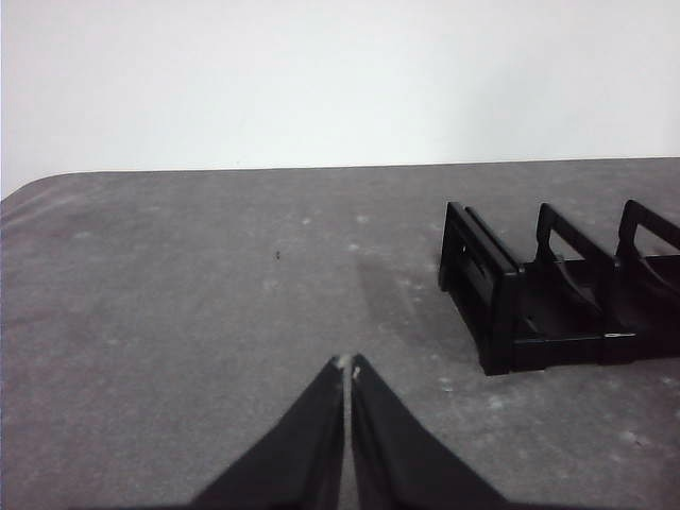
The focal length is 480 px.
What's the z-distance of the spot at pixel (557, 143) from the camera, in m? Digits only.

0.768

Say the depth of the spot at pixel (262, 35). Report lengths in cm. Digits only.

65.9

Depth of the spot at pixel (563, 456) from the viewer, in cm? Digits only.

27.0

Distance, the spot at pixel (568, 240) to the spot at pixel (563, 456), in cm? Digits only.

16.0

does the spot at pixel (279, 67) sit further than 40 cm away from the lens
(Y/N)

Y

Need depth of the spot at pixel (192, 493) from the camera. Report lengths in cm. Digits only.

24.9

